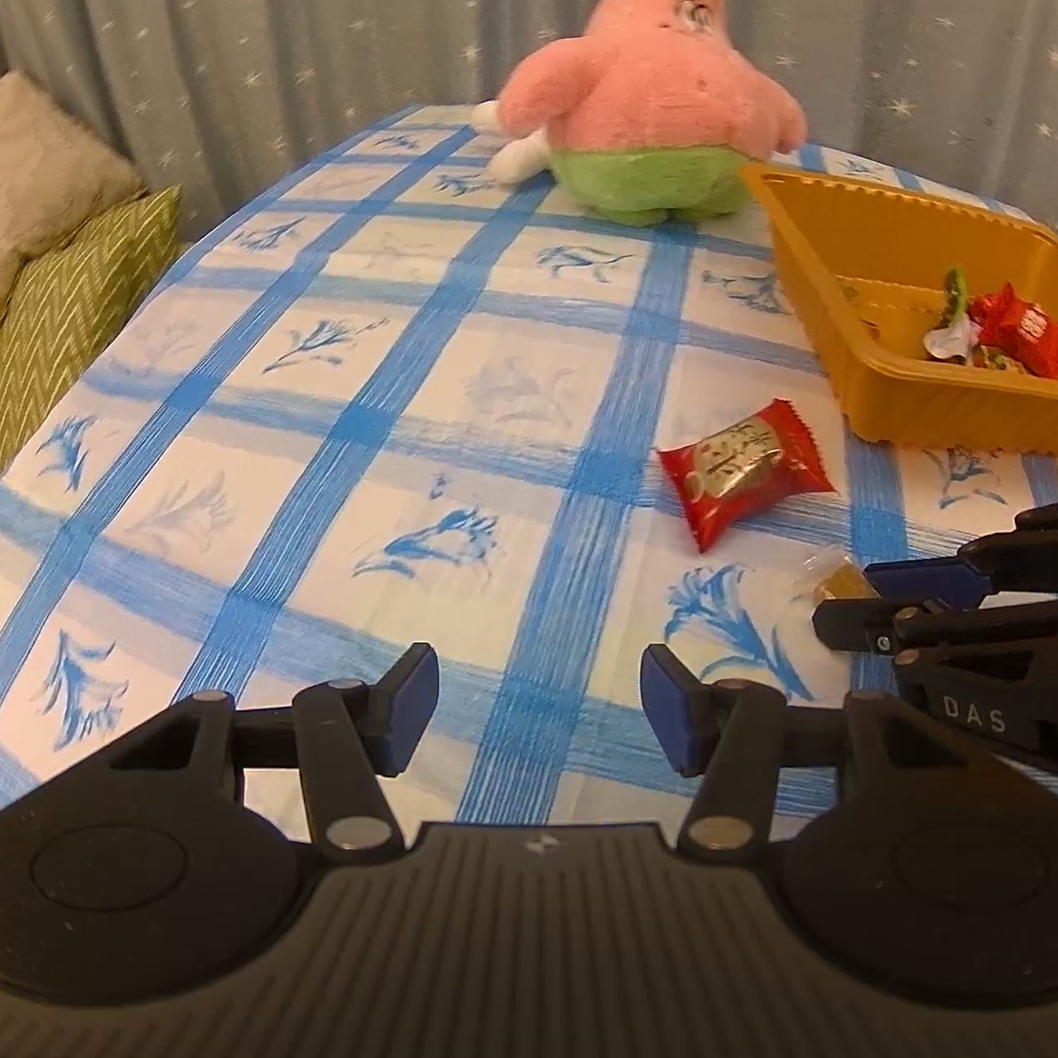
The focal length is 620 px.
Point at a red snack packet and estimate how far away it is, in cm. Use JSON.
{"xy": [743, 469], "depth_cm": 22.4}
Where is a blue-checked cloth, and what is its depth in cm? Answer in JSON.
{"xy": [384, 416], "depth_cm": 28.6}
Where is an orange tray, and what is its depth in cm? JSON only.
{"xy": [863, 256], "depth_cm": 35.1}
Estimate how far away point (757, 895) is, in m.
0.049
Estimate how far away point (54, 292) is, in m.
0.616
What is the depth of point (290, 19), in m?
0.594
